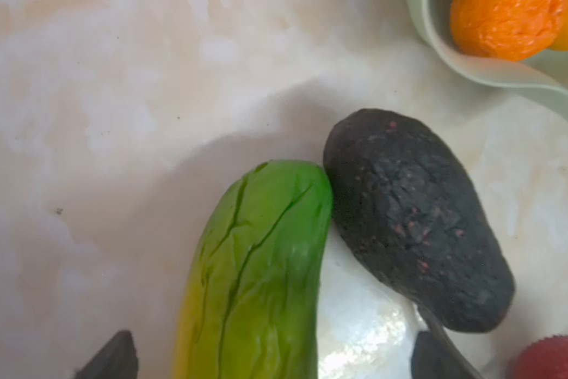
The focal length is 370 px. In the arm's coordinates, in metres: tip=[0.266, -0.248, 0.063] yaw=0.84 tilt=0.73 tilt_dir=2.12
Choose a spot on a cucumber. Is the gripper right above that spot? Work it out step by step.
Cucumber: pixel (254, 326)
Where the gripper would land: (257, 341)
Error right in the picture: about -0.001 m
Error up in the picture: about 0.004 m
Picture right, in the arm's axes = (cos(yaw), sin(yaw)) = (cos(0.84), sin(0.84)) = (0.667, 0.745)
Picture up, in the arm's axes = (-sin(yaw), cos(yaw)) = (-0.745, 0.667)
Move = error right * picture right + error up * picture up = -0.001 * (0.667, 0.745) + 0.004 * (-0.745, 0.667) = (-0.004, 0.002) m
Goal = tip + move = (0.266, -0.248) + (-0.004, 0.002) = (0.262, -0.246) m
Length of the move = sqrt((-0.004)^2 + 0.002^2) = 0.004 m
Lined up (within 0.02 m)? 0.004 < 0.02, so yes
